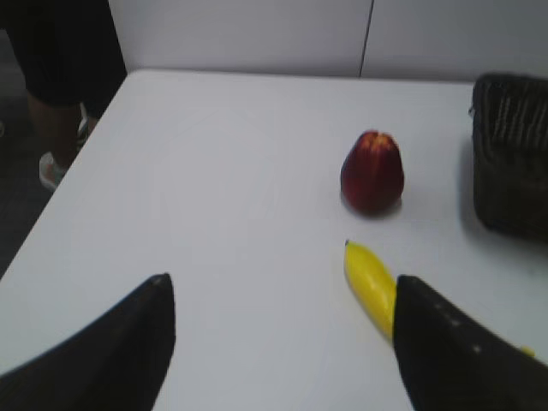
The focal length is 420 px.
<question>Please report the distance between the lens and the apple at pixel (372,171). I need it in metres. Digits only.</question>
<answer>0.440</answer>
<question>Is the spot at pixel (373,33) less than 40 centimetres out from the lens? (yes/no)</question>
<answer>No</answer>
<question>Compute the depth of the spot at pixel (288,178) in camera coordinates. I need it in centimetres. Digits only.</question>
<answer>52.4</answer>
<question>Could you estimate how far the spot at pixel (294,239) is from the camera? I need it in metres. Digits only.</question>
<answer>0.454</answer>
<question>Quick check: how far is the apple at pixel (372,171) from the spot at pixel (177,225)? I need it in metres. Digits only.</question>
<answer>0.218</answer>
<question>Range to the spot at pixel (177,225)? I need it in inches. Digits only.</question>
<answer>18.2</answer>
